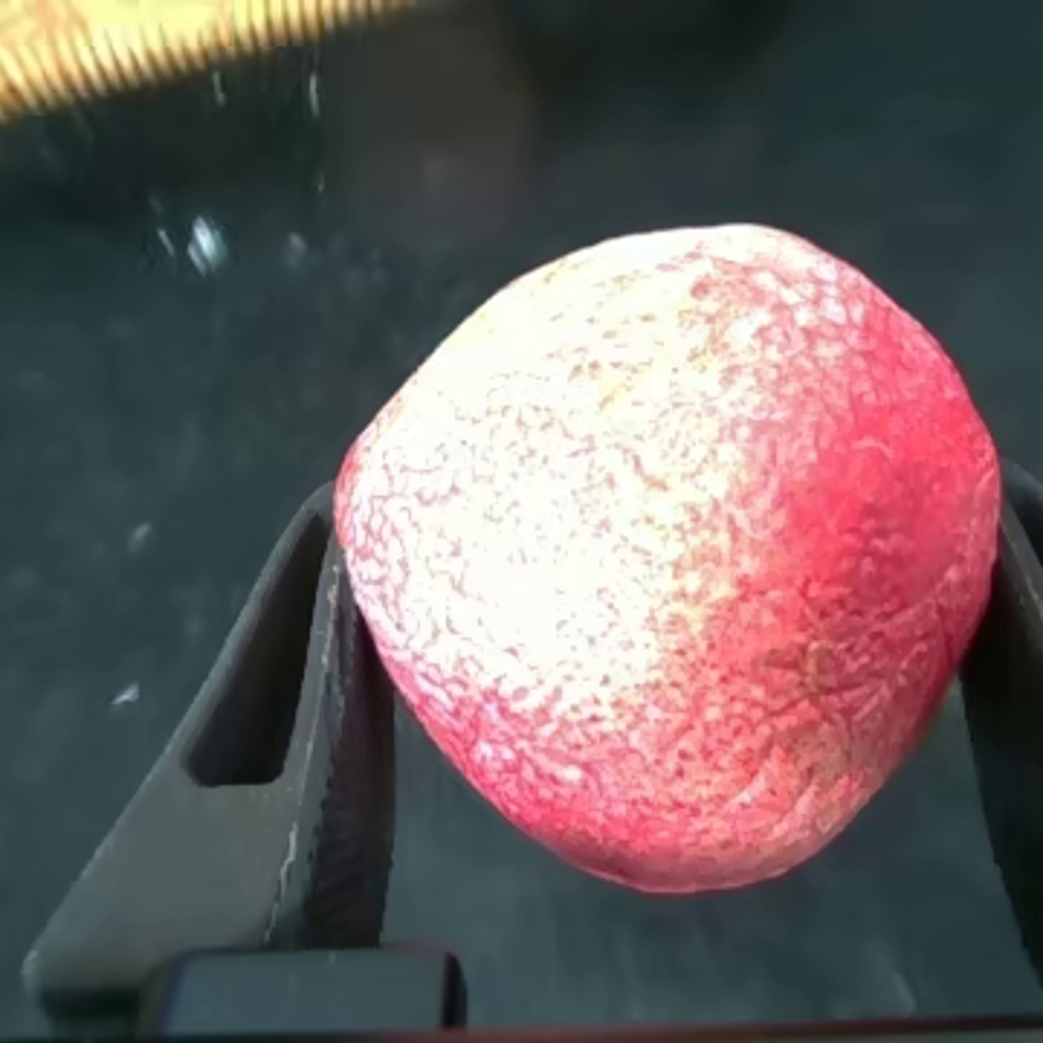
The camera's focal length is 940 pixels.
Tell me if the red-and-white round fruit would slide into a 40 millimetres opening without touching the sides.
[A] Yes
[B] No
[B]
